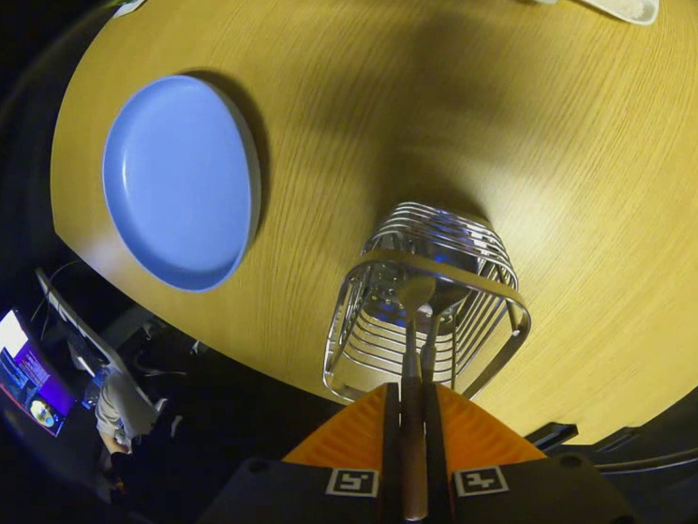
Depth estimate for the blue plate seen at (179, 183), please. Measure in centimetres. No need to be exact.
around 24 cm

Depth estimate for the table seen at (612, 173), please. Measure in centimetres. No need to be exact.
around 14 cm

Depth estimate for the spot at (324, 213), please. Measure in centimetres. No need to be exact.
around 22 cm

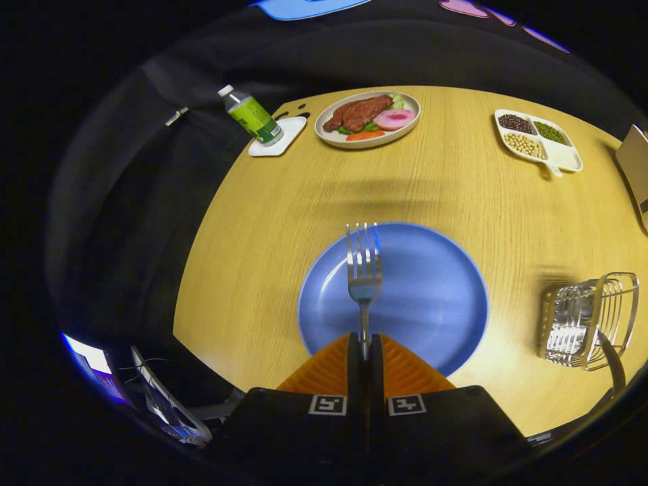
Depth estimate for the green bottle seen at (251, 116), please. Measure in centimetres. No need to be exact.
around 37 cm

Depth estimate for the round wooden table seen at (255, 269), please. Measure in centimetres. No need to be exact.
around 34 cm

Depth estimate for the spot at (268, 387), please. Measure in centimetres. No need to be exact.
around 25 cm

